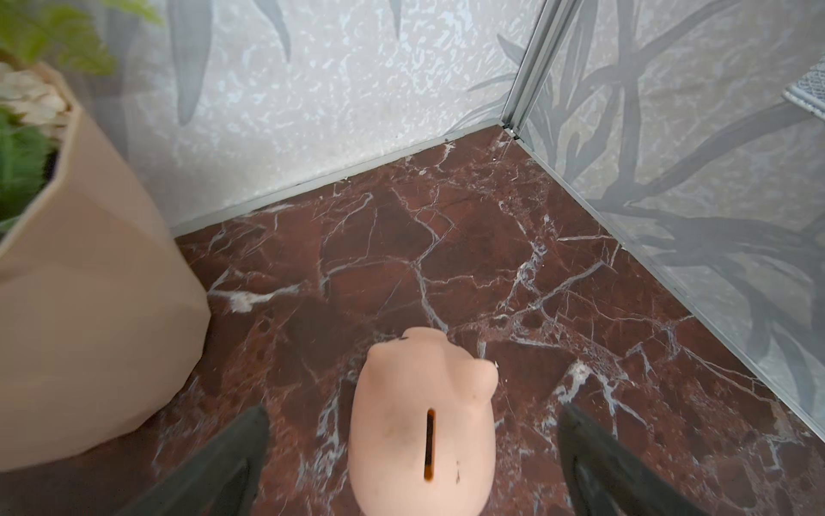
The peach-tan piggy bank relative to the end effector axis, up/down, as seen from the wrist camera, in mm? down by 65 millimeters
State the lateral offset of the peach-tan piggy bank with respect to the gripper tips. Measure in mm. right by 7 millimeters
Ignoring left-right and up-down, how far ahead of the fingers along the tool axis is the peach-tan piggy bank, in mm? 41 millimeters
